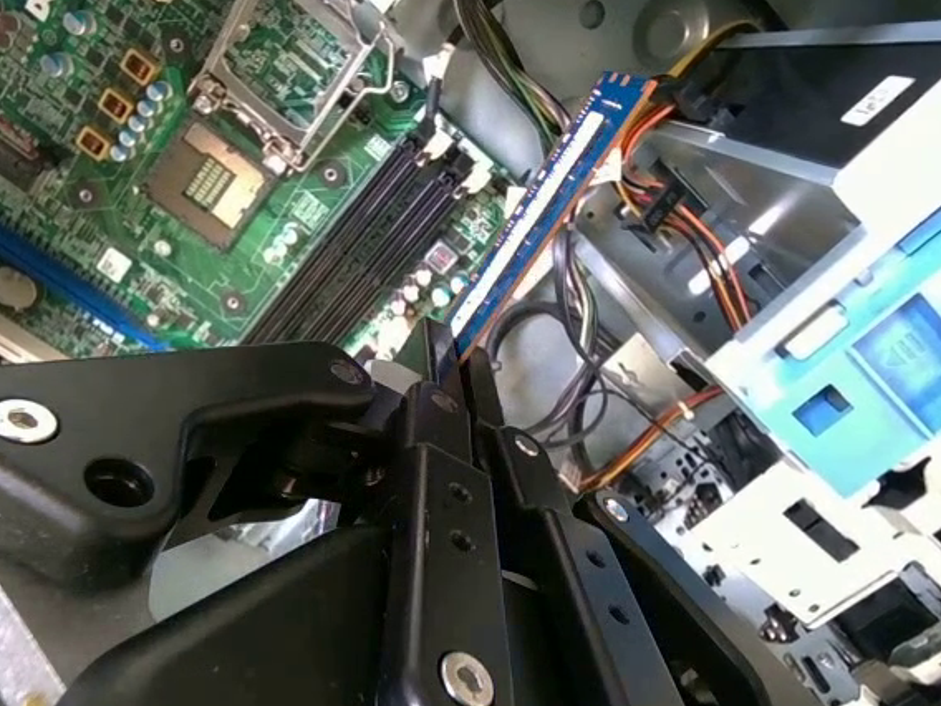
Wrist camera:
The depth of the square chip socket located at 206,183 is 27.9 cm.
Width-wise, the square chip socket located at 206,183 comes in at 4.2 cm.
